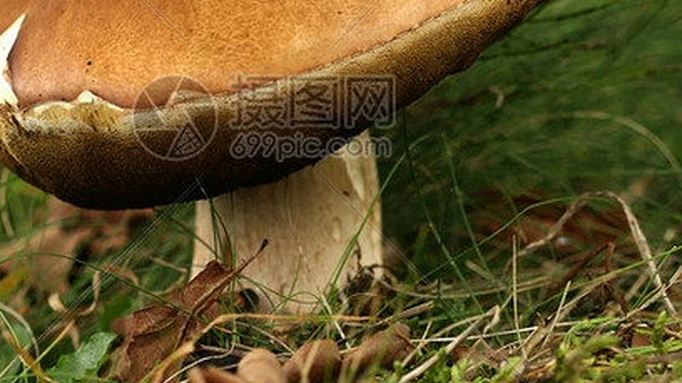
I want to know how far the green leaf near 82,362 is from the camera.
Roughly 12.4 inches.
If I'm looking through this camera, how far away is the mushroom stem near 298,229?
Roughly 13.5 inches from the viewpoint.
What's the camera's distance to the mushroom near 259,12?
10.9 inches or so.
